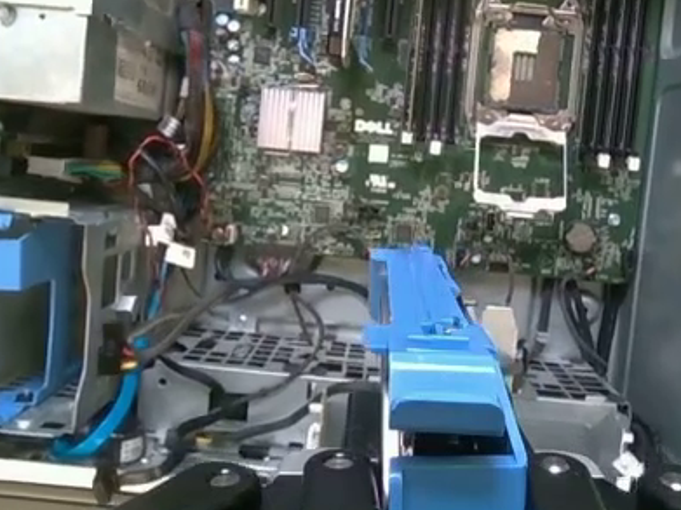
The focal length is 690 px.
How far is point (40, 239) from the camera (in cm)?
37.3
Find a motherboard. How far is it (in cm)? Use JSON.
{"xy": [431, 23], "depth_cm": 48.0}
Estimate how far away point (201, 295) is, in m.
0.505
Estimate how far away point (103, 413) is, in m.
0.374
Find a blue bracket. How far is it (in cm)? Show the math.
Pixel: (453, 507)
Endpoints: (393, 429), (512, 414)
Size in pixels = √((512 - 393)² + (429 - 414)²) = 120 px
Real size ≈ 2.0 cm
Distance = focal length · real size / size in pixels = 690 · 2.0 / 120 = 11.5 cm
